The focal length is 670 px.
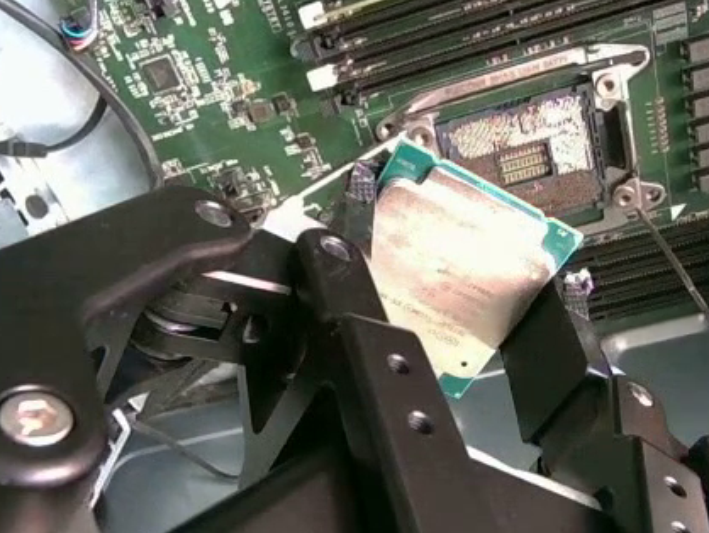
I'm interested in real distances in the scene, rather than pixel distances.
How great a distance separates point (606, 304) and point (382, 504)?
9.60 inches

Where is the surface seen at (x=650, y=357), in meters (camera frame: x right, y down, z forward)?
(0.129, 0.039, 0.282)

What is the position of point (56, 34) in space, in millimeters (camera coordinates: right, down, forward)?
(-102, -80, 242)

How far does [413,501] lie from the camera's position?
2.71 inches

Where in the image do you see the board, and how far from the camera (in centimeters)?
(207, 41), 24.9 centimeters

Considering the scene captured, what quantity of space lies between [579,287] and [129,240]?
0.316 ft

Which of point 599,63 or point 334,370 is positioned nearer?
point 334,370

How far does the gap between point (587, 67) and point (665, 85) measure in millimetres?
32

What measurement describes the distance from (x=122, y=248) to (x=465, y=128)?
0.599ft

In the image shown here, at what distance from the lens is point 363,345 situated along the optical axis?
90 millimetres

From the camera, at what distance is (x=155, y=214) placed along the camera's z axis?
0.338 feet

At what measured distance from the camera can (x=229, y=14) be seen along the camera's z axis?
0.244m

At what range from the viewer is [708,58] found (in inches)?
9.14

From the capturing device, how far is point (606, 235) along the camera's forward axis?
272mm

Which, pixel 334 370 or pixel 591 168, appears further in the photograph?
pixel 591 168

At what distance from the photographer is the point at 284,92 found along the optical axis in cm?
25.6

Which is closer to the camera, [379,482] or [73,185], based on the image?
[379,482]

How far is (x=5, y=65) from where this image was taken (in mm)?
271
